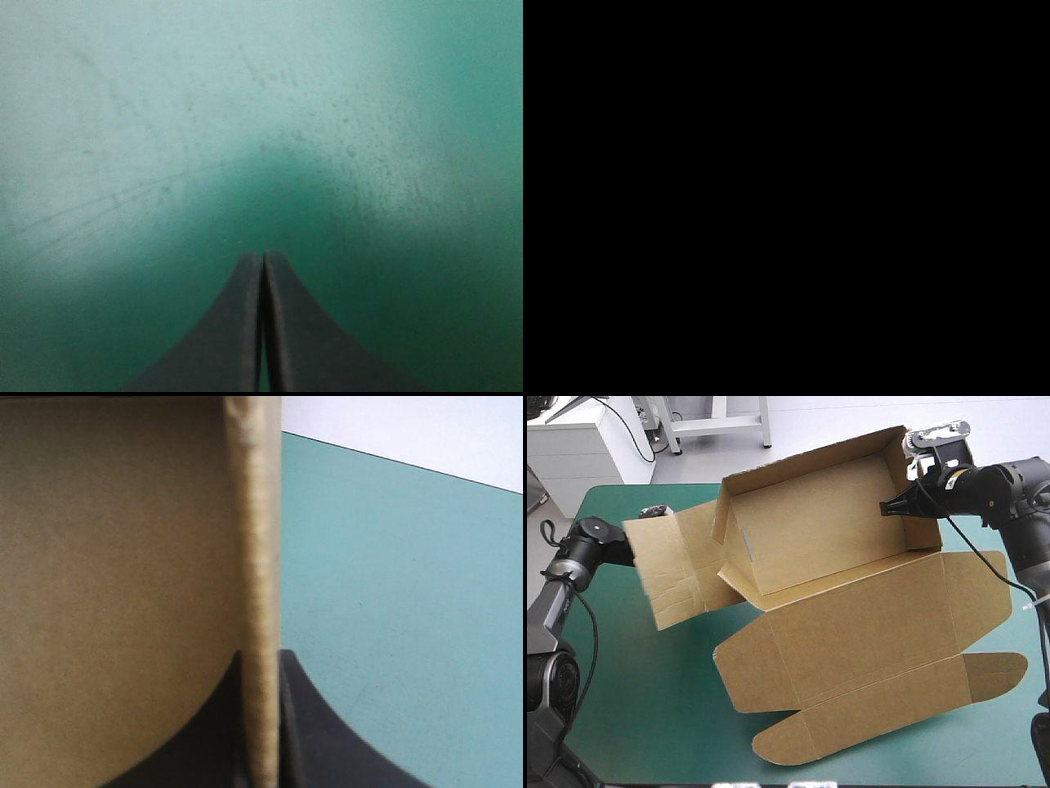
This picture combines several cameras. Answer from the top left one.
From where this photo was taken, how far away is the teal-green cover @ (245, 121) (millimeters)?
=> Depth: 276 mm.
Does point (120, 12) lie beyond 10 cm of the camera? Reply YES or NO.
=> YES
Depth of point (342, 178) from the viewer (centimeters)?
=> The camera is 31.4 cm from point (342, 178).
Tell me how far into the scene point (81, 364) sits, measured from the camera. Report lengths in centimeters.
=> 20.1 cm.
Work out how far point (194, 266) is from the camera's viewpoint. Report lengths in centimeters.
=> I'd say 24.0 cm.
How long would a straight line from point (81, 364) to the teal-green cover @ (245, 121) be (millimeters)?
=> About 169 mm apart.
